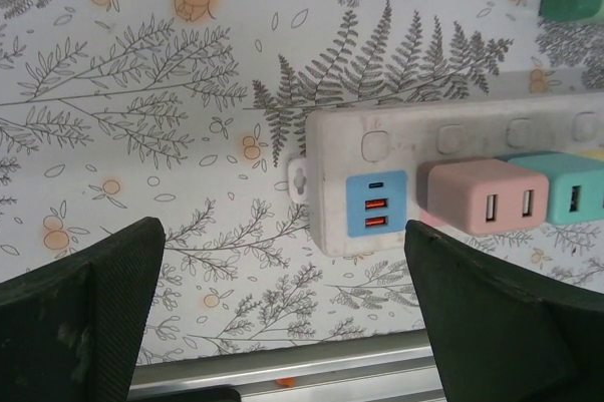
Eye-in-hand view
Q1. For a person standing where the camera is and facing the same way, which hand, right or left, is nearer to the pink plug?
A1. Right.

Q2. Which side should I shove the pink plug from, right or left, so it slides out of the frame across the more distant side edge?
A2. Right.

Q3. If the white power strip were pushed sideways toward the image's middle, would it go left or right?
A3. Left.

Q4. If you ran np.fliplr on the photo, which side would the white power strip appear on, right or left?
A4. Left.

